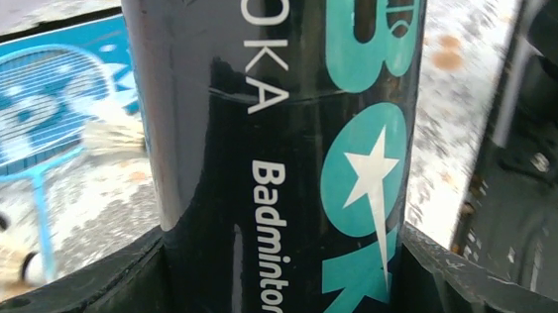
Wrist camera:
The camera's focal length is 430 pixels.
<question>Give the distance from the end effector fingertips to the tube seen at (x=280, y=128). Round it. Say it as you would aloud.</question>
<answer>Eight centimetres.</answer>
